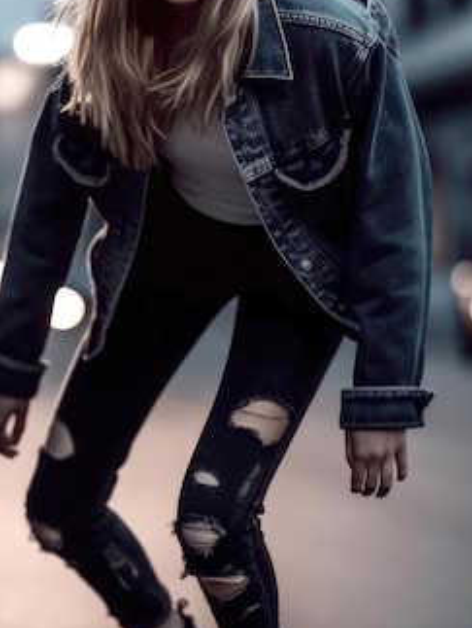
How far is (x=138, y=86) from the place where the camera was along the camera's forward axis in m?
3.94

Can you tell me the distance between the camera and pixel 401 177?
12.7ft

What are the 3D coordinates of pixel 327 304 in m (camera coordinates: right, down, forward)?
(0.17, -0.02, 3.92)

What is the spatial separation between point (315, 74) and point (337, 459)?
907 cm

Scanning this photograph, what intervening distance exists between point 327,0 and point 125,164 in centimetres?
48

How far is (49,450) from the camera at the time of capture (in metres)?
4.26

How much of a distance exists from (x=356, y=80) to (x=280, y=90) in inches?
5.5

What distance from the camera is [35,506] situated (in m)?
4.30

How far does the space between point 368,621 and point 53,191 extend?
9.82 feet

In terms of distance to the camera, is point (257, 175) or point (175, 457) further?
point (175, 457)

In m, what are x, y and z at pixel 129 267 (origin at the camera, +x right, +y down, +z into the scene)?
(-0.20, -0.09, 4.09)

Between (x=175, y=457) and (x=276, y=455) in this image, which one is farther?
(x=175, y=457)

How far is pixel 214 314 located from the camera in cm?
428

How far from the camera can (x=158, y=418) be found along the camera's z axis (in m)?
15.9

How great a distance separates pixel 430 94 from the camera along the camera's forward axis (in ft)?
125

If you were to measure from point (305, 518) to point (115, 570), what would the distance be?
547cm

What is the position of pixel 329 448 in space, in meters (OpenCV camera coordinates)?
(0.59, 0.85, 13.68)

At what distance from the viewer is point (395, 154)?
3864 mm

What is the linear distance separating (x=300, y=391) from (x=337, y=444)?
9.93 meters

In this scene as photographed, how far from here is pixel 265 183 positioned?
3874 mm
